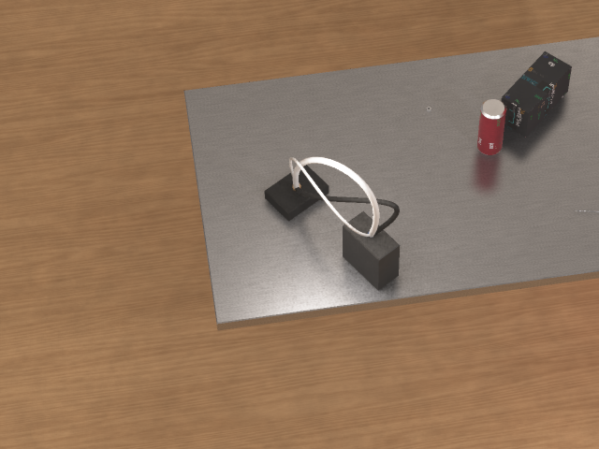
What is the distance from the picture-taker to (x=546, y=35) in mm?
4787

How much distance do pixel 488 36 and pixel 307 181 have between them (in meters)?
1.306

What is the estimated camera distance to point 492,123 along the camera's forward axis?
11.913ft

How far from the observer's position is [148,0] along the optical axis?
4.894m

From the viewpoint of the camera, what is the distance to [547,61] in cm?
375.7

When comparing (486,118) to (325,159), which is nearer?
(325,159)

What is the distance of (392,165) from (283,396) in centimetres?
74.0

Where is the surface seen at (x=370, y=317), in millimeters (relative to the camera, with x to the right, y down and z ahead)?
(173, 228, 4289)

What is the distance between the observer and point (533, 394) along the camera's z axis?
4.158 m

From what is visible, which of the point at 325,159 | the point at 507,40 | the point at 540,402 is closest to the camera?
the point at 325,159

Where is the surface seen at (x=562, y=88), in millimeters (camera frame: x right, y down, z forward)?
(565, -293, 3773)

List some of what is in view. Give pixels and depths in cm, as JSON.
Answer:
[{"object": "box", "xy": [535, 94], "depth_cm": 370.7}]

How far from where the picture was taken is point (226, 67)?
15.582 ft

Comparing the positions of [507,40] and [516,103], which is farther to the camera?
[507,40]

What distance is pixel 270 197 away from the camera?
364.5cm

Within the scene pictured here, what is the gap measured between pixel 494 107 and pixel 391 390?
858mm

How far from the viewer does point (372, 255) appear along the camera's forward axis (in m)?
3.461

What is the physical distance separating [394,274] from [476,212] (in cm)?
24.0
